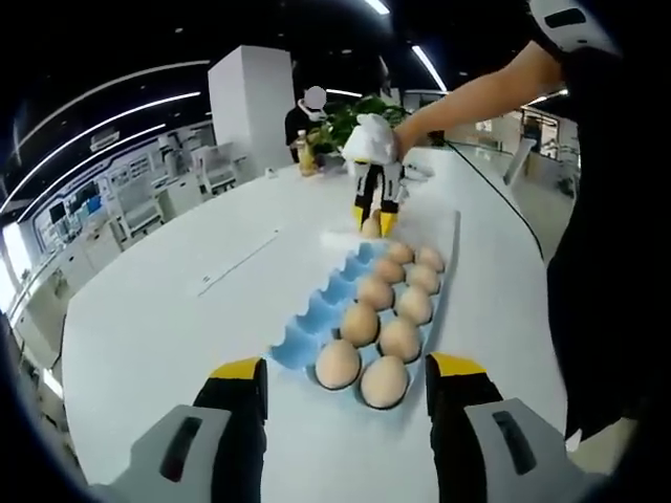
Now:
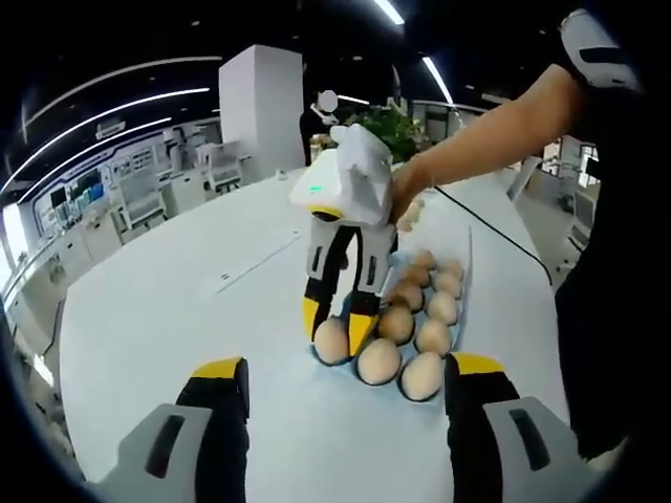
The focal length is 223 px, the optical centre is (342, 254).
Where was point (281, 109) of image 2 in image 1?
[273, 107]
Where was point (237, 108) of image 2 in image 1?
[228, 109]
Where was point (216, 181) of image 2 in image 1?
[212, 184]
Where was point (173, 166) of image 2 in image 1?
[169, 172]
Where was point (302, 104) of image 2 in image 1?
[293, 99]
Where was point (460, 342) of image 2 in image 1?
[437, 341]
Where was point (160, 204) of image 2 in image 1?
[157, 211]
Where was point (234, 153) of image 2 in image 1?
[228, 155]
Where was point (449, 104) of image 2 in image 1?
[442, 91]
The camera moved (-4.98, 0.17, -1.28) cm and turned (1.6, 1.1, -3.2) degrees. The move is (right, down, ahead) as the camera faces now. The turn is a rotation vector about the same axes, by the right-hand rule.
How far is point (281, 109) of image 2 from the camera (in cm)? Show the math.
Same point in image 1: (273, 107)
Lens distortion: too large to triangulate
Estimated depth ≈ 267.6 cm
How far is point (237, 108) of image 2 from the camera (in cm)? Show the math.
Same point in image 1: (228, 109)
Lens distortion: too large to triangulate
Estimated depth ≈ 247.2 cm
